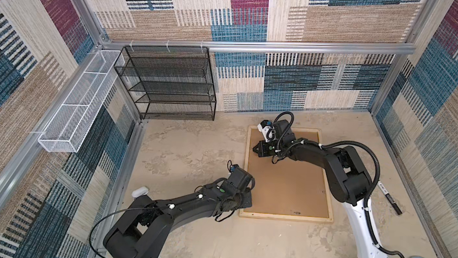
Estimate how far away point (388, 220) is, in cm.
89.1
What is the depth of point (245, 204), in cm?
81.3
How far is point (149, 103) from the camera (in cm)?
116.8
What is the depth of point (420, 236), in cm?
86.6
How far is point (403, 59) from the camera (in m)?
1.024
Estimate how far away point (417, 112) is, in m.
0.964
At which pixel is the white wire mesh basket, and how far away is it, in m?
(97, 81), 0.873 m
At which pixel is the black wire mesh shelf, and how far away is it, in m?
(163, 82), 1.124 m
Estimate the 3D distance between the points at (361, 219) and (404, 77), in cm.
71.1
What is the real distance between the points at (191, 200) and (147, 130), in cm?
74.0
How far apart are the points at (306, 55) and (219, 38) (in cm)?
37.0
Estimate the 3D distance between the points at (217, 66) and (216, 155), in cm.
38.8
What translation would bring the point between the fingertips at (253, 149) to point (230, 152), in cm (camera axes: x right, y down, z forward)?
-10.2, 1.3, 2.4
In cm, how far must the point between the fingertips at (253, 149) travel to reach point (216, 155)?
16.4
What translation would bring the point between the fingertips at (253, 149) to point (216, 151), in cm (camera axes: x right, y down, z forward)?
-16.5, 1.0, 2.3
